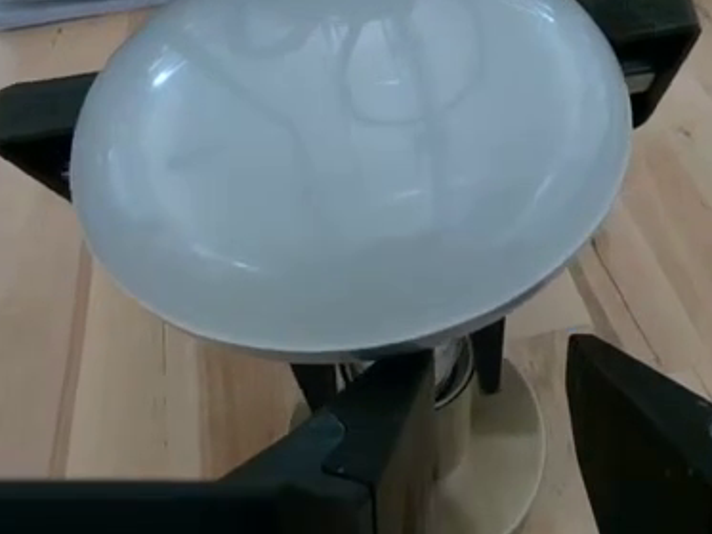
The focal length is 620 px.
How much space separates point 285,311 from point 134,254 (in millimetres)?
25

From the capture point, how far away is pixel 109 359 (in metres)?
0.28

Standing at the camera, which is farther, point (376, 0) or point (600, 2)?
point (600, 2)

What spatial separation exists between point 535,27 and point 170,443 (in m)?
0.21

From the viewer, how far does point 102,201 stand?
10.0cm

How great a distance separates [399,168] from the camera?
91mm

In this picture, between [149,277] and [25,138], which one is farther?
[25,138]

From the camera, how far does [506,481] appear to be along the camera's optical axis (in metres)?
0.22

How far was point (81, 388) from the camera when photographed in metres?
0.27

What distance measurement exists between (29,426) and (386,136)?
233 mm

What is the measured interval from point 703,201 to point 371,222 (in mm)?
277

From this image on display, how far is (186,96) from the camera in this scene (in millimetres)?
103

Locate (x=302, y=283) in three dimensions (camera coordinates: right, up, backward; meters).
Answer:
(-0.007, -0.002, -0.088)

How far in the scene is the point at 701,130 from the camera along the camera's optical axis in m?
0.33

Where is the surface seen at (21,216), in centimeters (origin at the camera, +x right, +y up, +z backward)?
(-16.8, 2.6, -33.9)

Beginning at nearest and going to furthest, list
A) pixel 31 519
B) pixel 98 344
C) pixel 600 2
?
pixel 31 519 → pixel 600 2 → pixel 98 344

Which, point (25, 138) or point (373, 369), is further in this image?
point (25, 138)

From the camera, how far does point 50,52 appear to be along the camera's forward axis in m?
0.43

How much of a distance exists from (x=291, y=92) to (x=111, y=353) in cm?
21.5

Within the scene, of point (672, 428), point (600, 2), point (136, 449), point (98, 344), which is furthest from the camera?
point (98, 344)

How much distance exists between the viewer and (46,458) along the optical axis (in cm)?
25.7

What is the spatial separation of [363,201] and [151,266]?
0.105 feet

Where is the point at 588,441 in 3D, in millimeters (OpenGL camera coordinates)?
(35, -26, -90)
